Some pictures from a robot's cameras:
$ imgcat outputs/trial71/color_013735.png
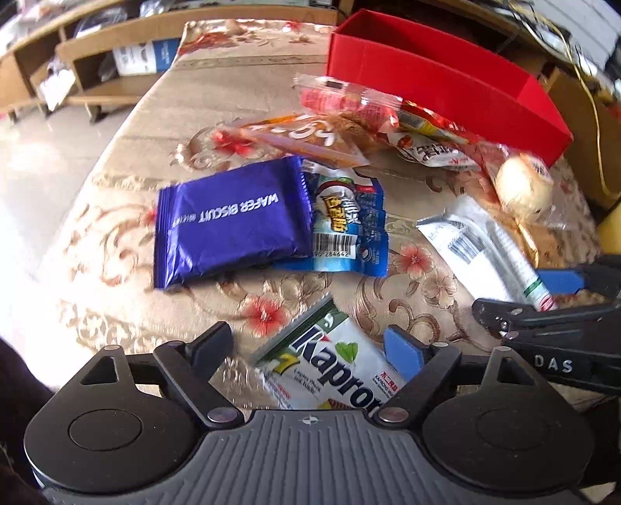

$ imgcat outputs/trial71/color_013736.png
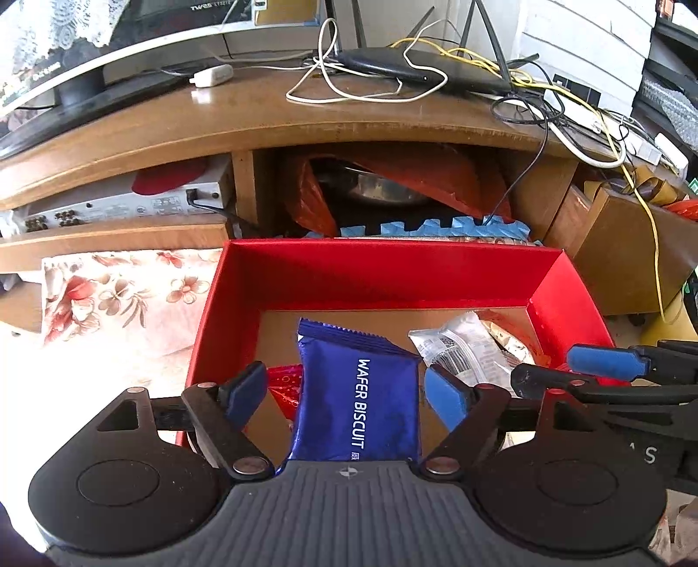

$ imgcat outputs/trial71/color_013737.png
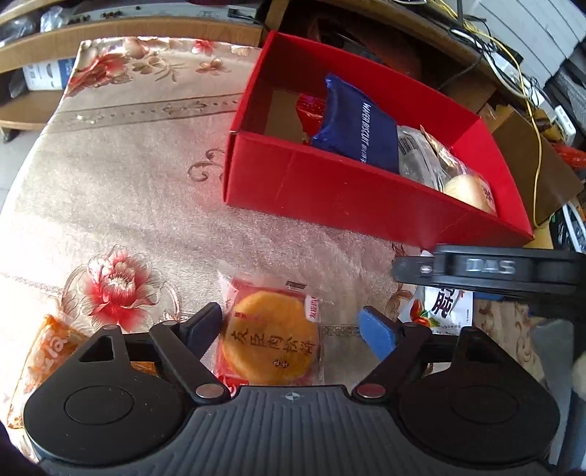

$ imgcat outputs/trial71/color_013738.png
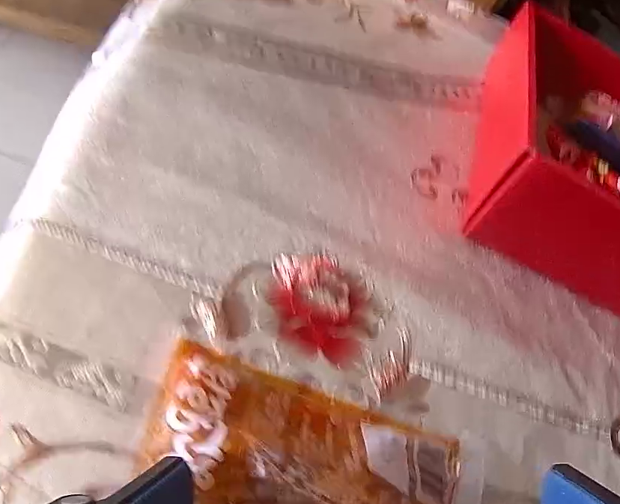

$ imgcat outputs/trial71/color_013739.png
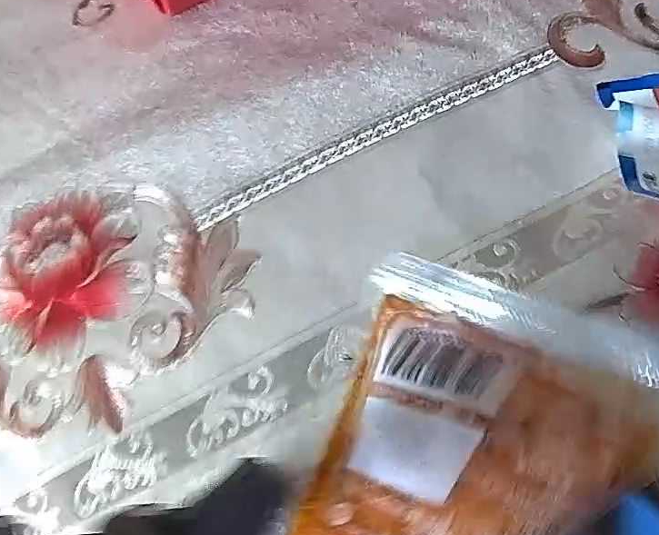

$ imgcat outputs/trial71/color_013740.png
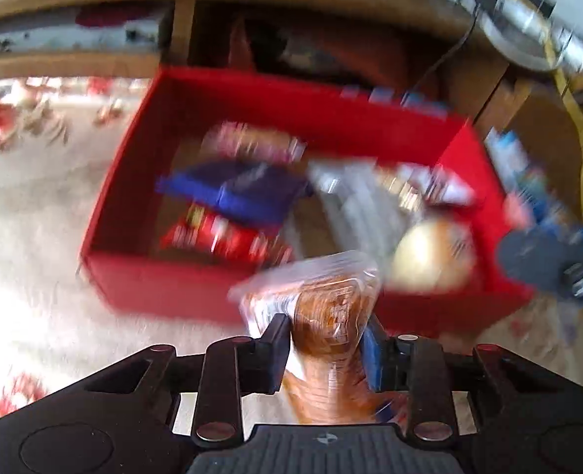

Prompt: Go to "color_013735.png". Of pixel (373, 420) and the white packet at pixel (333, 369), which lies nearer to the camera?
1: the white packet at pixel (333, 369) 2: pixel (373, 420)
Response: 2

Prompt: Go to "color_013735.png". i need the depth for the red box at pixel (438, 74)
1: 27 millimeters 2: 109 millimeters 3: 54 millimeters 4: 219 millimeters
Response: 4

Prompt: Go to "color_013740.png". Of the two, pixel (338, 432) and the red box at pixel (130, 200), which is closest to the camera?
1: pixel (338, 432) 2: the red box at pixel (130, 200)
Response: 1

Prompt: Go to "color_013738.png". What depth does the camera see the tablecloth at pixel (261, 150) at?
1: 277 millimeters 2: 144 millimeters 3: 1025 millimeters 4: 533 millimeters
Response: 1

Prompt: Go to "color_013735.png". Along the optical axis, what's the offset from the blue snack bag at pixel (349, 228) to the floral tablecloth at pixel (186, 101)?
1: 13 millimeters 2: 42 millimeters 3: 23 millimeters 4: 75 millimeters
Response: 4

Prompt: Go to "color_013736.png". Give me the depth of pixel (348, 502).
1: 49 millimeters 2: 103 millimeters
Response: 1

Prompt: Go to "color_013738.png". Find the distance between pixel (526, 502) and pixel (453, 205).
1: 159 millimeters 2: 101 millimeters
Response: 1

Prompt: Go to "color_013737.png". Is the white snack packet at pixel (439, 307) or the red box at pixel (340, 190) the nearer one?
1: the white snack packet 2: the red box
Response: 2

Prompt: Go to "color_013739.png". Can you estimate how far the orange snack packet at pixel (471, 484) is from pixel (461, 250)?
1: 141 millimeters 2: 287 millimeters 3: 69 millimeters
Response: 3

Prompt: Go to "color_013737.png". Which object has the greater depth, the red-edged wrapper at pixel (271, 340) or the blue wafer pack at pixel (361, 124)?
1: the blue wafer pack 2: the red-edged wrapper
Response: 1

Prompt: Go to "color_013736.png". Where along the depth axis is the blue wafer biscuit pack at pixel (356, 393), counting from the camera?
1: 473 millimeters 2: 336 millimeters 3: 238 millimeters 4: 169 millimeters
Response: 4

